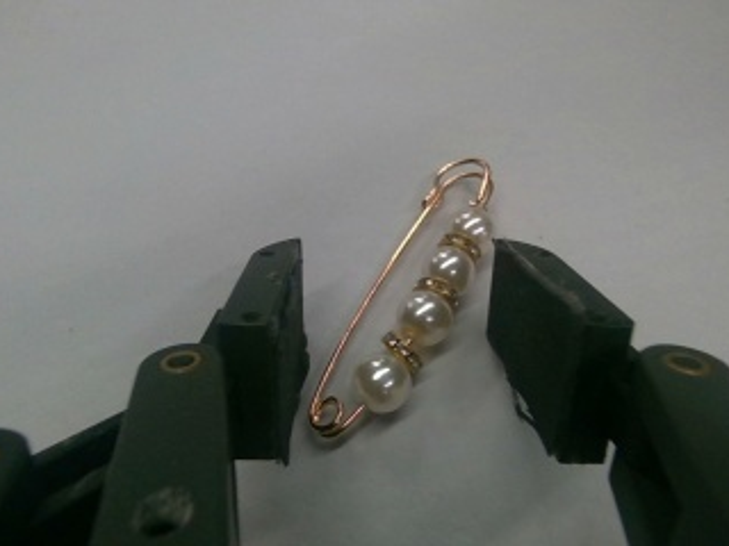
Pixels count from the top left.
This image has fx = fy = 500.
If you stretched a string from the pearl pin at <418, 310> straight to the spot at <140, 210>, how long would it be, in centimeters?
7.8

